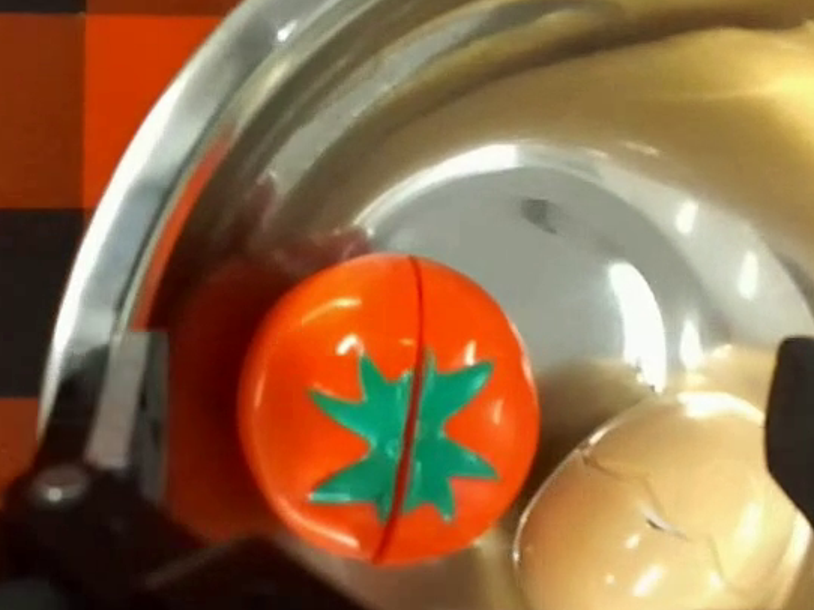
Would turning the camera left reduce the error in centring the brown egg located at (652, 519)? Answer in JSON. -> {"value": "no"}
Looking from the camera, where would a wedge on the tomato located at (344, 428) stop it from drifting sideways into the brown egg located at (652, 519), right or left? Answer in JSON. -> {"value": "right"}
